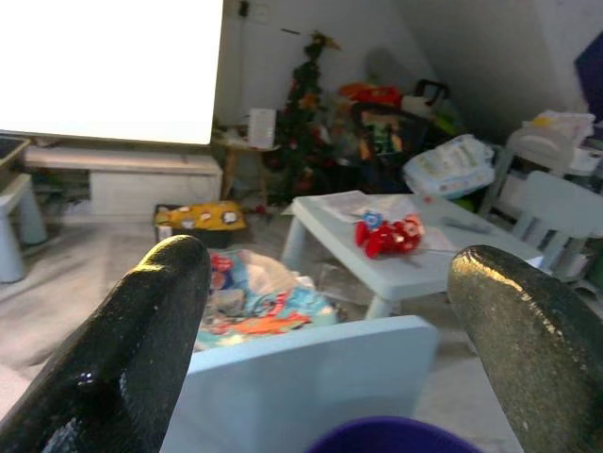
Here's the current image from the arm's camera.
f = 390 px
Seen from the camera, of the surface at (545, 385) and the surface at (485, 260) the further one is the surface at (485, 260).
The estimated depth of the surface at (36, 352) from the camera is 107cm.
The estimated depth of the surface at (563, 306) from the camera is 7cm.
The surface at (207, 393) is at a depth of 39cm.
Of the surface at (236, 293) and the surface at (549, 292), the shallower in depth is the surface at (549, 292).
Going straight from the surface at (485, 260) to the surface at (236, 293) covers 120cm.
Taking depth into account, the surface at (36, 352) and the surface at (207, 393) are 96cm apart.
